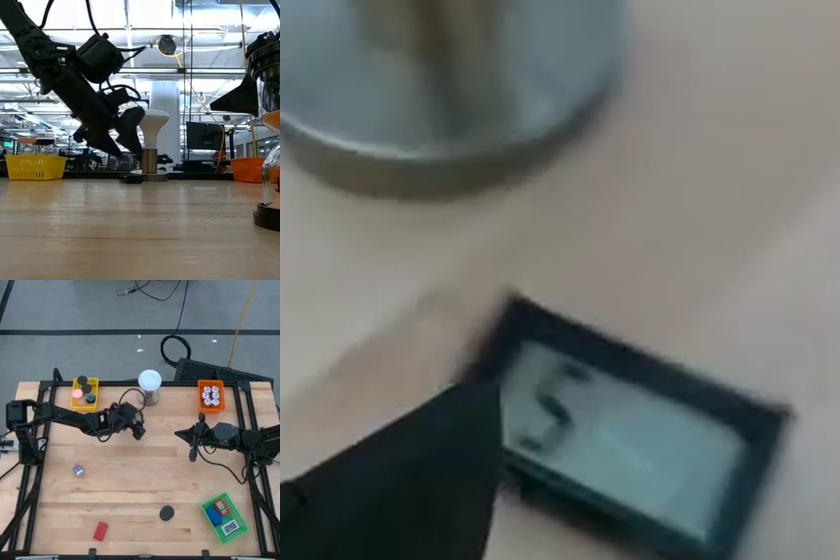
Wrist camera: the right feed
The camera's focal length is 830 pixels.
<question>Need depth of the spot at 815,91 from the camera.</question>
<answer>20.9 cm</answer>
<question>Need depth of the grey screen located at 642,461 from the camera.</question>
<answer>14.9 cm</answer>
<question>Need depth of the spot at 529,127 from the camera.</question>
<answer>18.8 cm</answer>
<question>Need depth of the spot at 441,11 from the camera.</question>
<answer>18.6 cm</answer>
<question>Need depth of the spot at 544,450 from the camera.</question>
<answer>15.3 cm</answer>
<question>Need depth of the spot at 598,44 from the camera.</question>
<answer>19.8 cm</answer>
